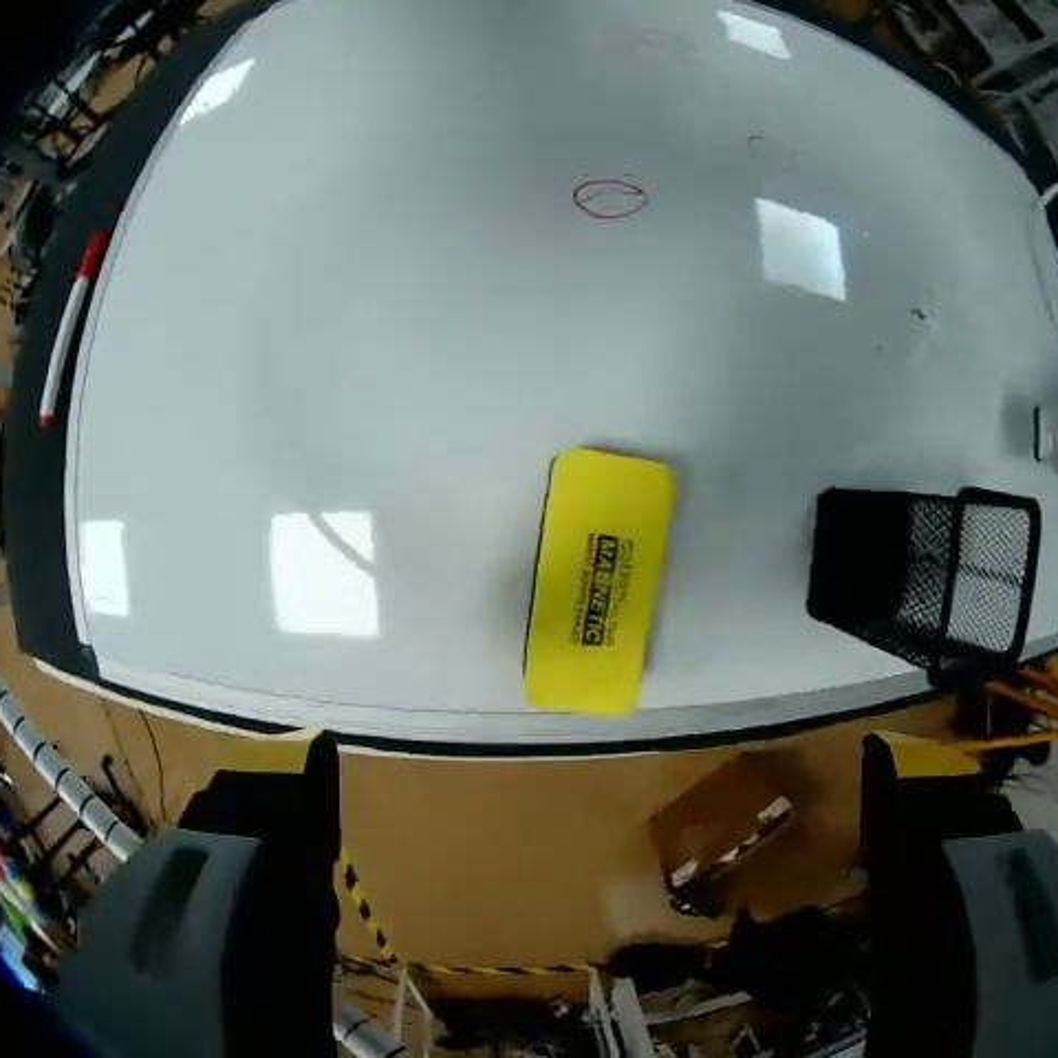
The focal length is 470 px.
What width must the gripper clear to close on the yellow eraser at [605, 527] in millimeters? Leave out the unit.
48
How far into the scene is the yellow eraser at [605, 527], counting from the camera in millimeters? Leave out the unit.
182
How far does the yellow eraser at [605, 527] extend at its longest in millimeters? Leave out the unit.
108
